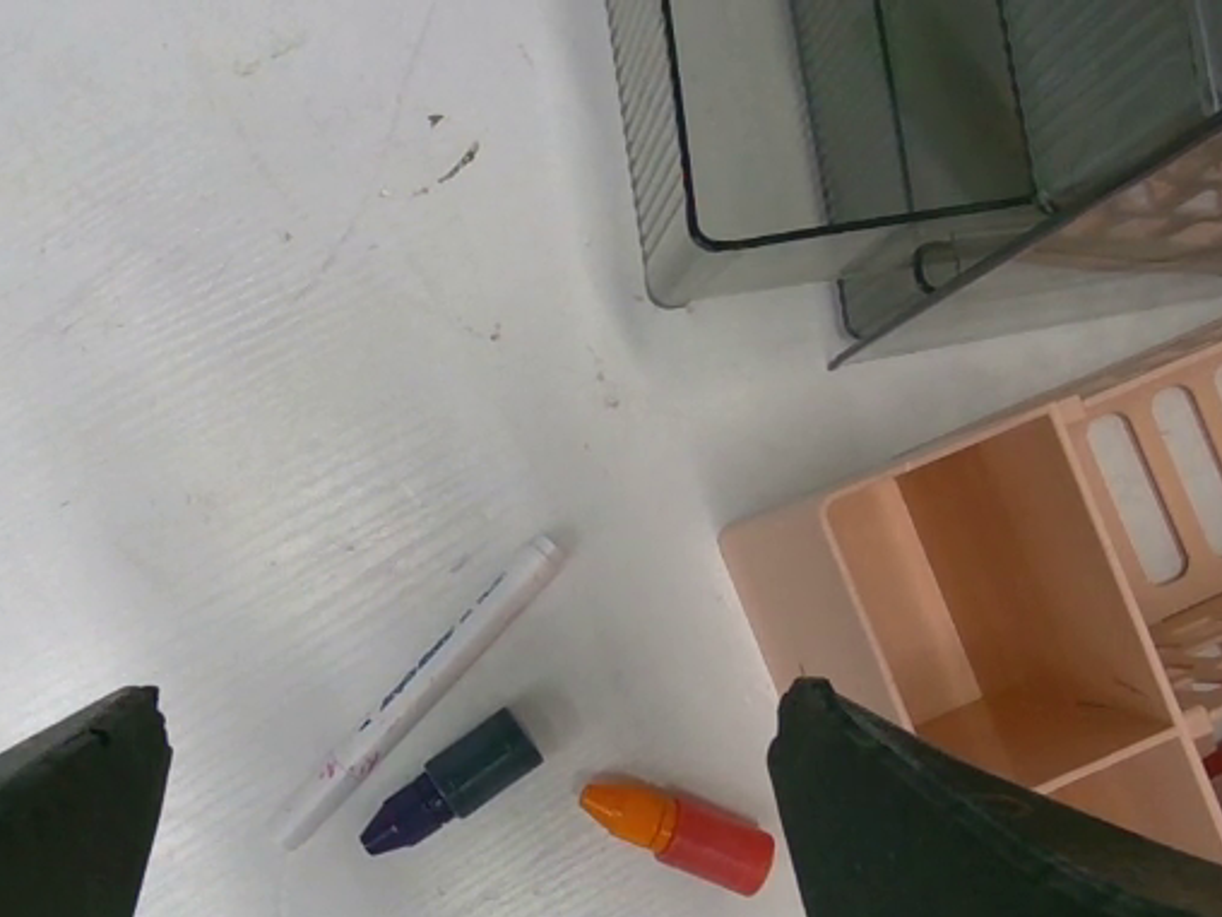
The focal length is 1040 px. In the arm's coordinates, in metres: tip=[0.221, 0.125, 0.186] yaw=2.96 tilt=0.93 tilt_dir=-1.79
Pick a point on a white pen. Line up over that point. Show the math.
White pen: at (451, 655)
Where the gripper would land: (450, 674)
Error right in the image: about 0.000 m
Error up in the image: about 0.005 m
Image right, in the arm's axes = (cos(yaw), sin(yaw)) = (cos(2.96), sin(2.96)) = (-0.984, 0.181)
Image up, in the arm's axes = (-sin(yaw), cos(yaw)) = (-0.181, -0.984)
Move = error right * image right + error up * image up = 0.000 * (-0.984, 0.181) + 0.005 * (-0.181, -0.984) = (-0.001, -0.005) m
New position = tip + move = (0.221, 0.125) + (-0.001, -0.005) = (0.220, 0.120) m
Distance to move = sqrt((-0.001)^2 + (-0.005)^2) = 0.005 m
Lined up before the move (within 0.02 m)? 0.005 < 0.02, so yes
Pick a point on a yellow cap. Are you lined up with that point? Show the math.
Yellow cap: at (629, 807)
Where the gripper would land: (450, 674)
Error right in the image: about 0.052 m
Error up in the image: about -0.040 m
Image right, in the arm's axes = (cos(yaw), sin(yaw)) = (cos(2.96), sin(2.96)) = (-0.984, 0.181)
Image up, in the arm's axes = (-sin(yaw), cos(yaw)) = (-0.181, -0.984)
Move = error right * image right + error up * image up = 0.052 * (-0.984, 0.181) + (-0.040) * (-0.181, -0.984) = (-0.044, 0.049) m
New position = tip + move = (0.221, 0.125) + (-0.044, 0.049) = (0.177, 0.174) m
Distance to move = sqrt((-0.044)^2 + 0.049^2) = 0.066 m
Lined up (within 0.02 m)? 0.066 >= 0.02, so no
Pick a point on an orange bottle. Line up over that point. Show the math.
Orange bottle: at (698, 836)
Where the gripper would land: (450, 674)
Error right in the image: about 0.073 m
Error up in the image: about -0.049 m
Image right, in the arm's axes = (cos(yaw), sin(yaw)) = (cos(2.96), sin(2.96)) = (-0.984, 0.181)
Image up, in the arm's axes = (-sin(yaw), cos(yaw)) = (-0.181, -0.984)
Move = error right * image right + error up * image up = 0.073 * (-0.984, 0.181) + (-0.049) * (-0.181, -0.984) = (-0.063, 0.061) m
New position = tip + move = (0.221, 0.125) + (-0.063, 0.061) = (0.158, 0.186) m
Distance to move = sqrt((-0.063)^2 + 0.061^2) = 0.088 m
Lined up before the move (within 0.02 m)? 0.088 >= 0.02, so no
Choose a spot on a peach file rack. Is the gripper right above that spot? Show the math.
Peach file rack: at (1066, 559)
Where the gripper would land: (450, 674)
Error right in the image: about 0.155 m
Error up in the image: about 0.030 m
Image right, in the arm's axes = (cos(yaw), sin(yaw)) = (cos(2.96), sin(2.96)) = (-0.984, 0.181)
Image up, in the arm's axes = (-sin(yaw), cos(yaw)) = (-0.181, -0.984)
Move = error right * image right + error up * image up = 0.155 * (-0.984, 0.181) + 0.030 * (-0.181, -0.984) = (-0.158, -0.001) m
New position = tip + move = (0.221, 0.125) + (-0.158, -0.001) = (0.063, 0.124) m
Distance to move = sqrt((-0.158)^2 + (-0.001)^2) = 0.158 m
Lined up (within 0.02 m)? 0.158 >= 0.02, so no
